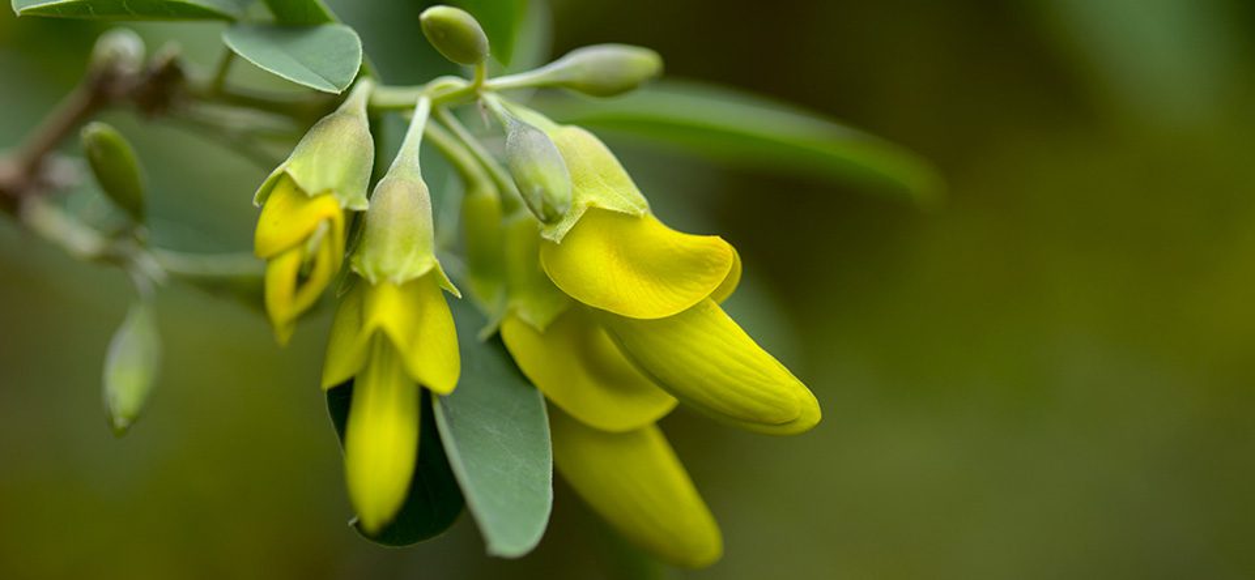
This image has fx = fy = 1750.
What's the range from the camera to the yellow petal seen at [717, 370]? Give it in metres. Reply in plain English.
Answer: The range from the camera to the yellow petal seen at [717, 370] is 0.117 metres.
Could you tell me how far apart the yellow petal seen at [717, 370] and the point at [497, 352] really are? Give it in metres. Reply in plain English.
Answer: The real-world distance between the yellow petal seen at [717, 370] and the point at [497, 352] is approximately 0.020 metres.
What's the distance to the point at [515, 421] from the camera position? Give it in metres. Reply in plain English.
Answer: The z-distance from the camera to the point at [515, 421] is 0.120 metres.
How far away from the viewer does the point at [395, 217] sit? Give it in metres. Reply in plain English.
Answer: The point at [395, 217] lies at roughly 0.115 metres from the camera.
